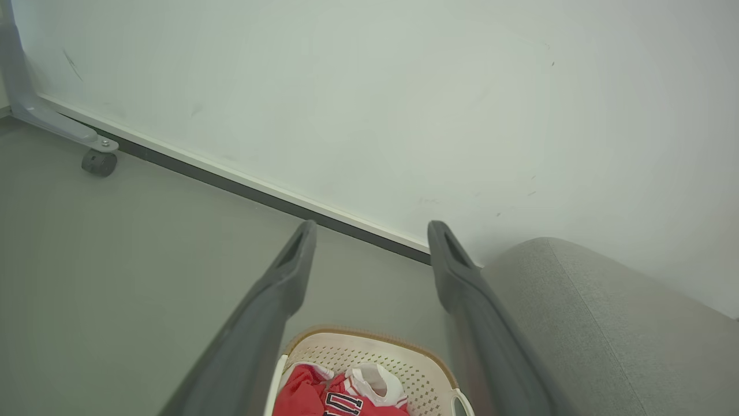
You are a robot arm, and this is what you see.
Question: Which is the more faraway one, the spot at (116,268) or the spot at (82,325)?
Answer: The spot at (116,268).

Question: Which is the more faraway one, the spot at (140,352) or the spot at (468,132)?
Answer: The spot at (468,132).

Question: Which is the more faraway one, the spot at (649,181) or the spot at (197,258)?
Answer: The spot at (649,181).

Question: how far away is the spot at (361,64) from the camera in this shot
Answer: Around 0.530 m.

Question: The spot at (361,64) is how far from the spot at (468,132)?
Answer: Around 0.268 m.

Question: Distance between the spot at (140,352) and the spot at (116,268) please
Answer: Around 0.167 m.

